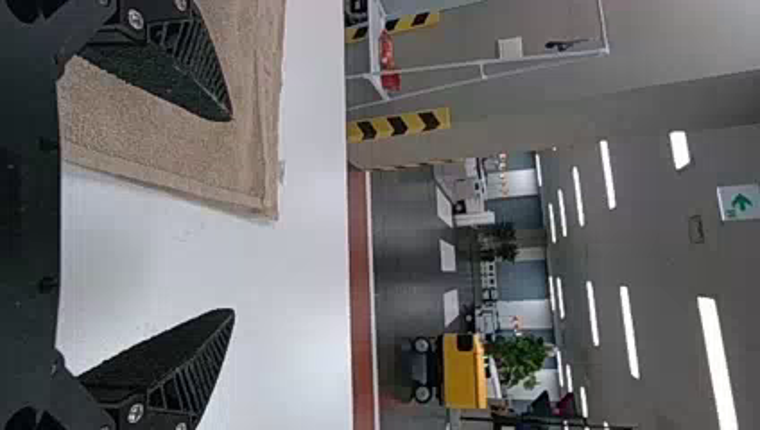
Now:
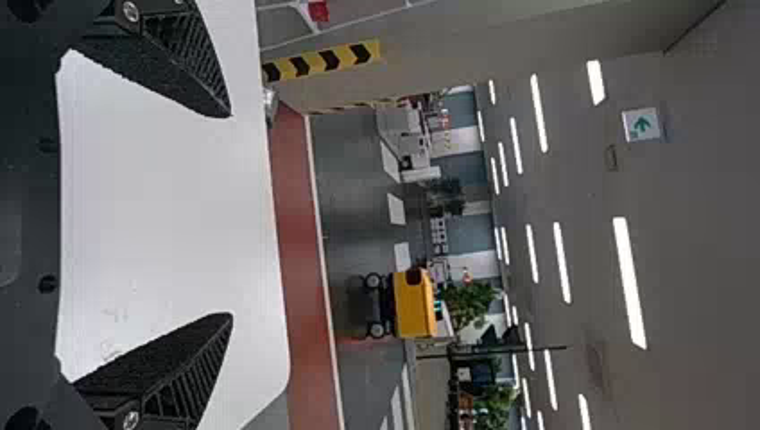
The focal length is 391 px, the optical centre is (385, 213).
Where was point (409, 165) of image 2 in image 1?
[463, 209]
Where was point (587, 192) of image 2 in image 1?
[663, 261]
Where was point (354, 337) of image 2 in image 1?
[397, 398]
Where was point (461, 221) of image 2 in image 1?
[512, 266]
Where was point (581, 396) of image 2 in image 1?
out of view
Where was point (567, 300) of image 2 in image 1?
[634, 374]
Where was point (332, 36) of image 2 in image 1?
[402, 103]
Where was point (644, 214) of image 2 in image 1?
[739, 300]
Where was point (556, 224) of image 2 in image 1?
[624, 289]
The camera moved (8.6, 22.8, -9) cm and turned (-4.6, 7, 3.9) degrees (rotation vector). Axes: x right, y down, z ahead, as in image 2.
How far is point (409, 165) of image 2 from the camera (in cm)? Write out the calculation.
In image 1: (463, 209)
Lens distortion: small
With the camera's turn undone = (463, 209) rotated by (4.6, -7, -3.9) degrees = (413, 174)
Shift in y = 174 - 165 = 9 px, too small to triangulate
Depth by eye ≈ 930.5 cm
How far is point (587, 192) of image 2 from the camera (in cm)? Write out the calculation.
In image 1: (663, 261)
Lens distortion: small
With the camera's turn undone = (663, 261) rotated by (4.6, -7, -3.9) degrees = (597, 211)
Shift in y = 211 - 192 = 19 px
Pixels from centre = 211 - 213 = -2 px
Depth = (focal length × move down - pixels from centre × move ahead) / shift = (391 × 22.8 - (-2) × (-9)) / 19 = (8914.8 - 18) / 19 = 8896.8 / 19 = 468.3 cm
